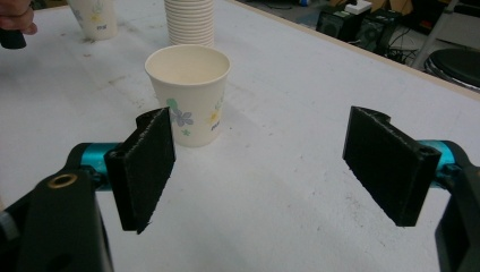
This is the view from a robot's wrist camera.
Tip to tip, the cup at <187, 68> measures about 9.7 cm.
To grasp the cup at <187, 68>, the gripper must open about 6.5 cm.
